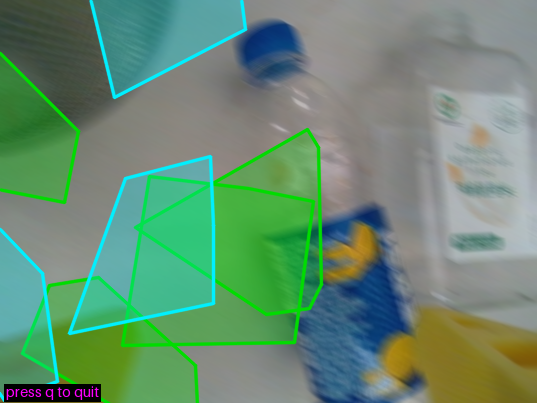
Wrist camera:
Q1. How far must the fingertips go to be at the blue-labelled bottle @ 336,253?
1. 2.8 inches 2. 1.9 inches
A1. 2. 1.9 inches

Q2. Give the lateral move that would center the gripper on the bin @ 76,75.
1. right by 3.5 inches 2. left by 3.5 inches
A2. 2. left by 3.5 inches

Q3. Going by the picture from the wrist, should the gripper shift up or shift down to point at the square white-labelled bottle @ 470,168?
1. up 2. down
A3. 1. up

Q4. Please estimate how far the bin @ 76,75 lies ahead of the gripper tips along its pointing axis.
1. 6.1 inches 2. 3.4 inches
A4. 2. 3.4 inches

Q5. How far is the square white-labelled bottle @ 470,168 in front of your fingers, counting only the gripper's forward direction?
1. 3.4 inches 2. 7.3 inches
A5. 1. 3.4 inches

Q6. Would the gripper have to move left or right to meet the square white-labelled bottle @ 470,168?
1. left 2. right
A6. 2. right

